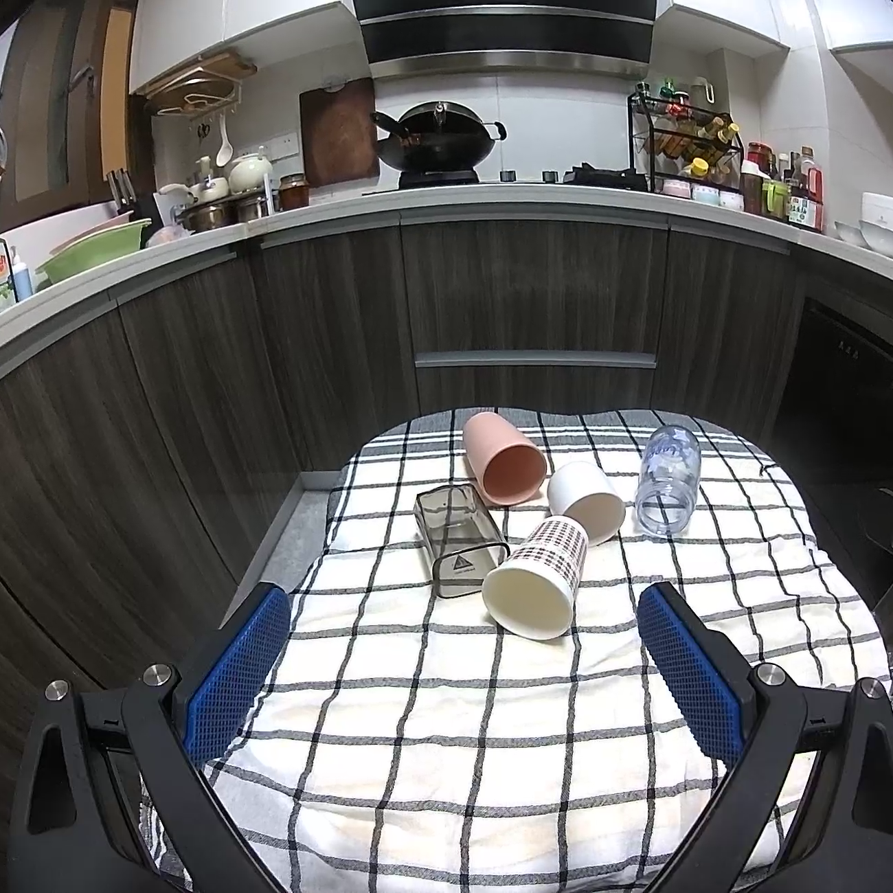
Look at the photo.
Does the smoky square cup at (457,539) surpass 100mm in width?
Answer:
no
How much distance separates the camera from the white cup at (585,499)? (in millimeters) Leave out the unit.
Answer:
369
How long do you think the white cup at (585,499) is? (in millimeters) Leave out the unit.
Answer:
86
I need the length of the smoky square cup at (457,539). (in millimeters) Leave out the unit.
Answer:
106
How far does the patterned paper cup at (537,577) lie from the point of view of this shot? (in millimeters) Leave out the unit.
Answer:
290
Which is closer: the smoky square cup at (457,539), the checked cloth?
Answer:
checked cloth
